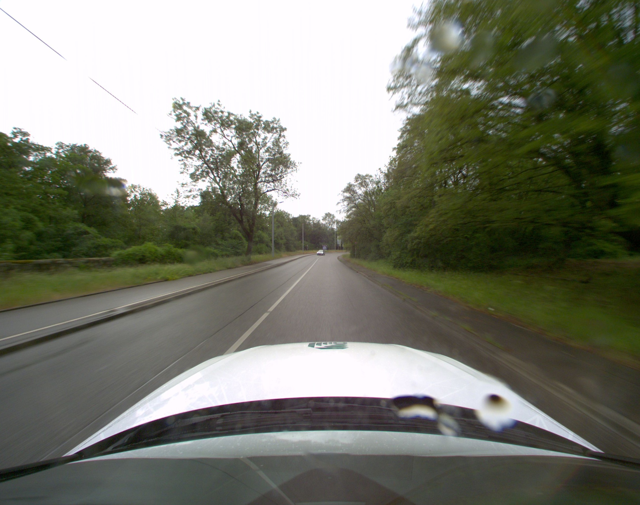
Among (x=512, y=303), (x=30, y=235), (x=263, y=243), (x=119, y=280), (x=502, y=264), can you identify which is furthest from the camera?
(x=263, y=243)

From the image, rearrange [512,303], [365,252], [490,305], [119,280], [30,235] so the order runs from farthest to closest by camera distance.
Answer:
[365,252]
[30,235]
[119,280]
[490,305]
[512,303]

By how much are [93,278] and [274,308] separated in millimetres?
8466

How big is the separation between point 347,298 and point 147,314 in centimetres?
562

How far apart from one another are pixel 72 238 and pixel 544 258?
124 ft

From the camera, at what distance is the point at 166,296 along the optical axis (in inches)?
314

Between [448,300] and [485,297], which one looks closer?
[485,297]

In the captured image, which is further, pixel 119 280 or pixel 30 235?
pixel 30 235

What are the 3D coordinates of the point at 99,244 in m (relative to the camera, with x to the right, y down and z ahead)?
(-25.52, -0.72, 27.16)

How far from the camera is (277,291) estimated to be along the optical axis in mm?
9580

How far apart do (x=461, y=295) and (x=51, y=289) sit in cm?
1268

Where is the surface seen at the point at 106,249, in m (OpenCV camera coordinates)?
(-26.54, -0.24, 29.09)

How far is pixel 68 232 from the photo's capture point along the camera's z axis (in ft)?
71.7

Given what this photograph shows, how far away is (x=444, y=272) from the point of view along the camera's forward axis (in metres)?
15.9

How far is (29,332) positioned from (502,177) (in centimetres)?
1135

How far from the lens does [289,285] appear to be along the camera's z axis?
1118 cm

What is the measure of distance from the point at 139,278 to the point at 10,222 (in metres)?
15.0

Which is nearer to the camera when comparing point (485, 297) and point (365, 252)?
point (485, 297)

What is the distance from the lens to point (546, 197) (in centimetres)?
524

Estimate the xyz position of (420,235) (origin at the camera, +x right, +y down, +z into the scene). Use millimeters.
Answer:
(5246, -826, 13063)

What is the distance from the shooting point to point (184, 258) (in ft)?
69.1

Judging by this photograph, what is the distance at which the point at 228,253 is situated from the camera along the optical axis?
31979mm

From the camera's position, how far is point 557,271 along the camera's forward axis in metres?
11.8
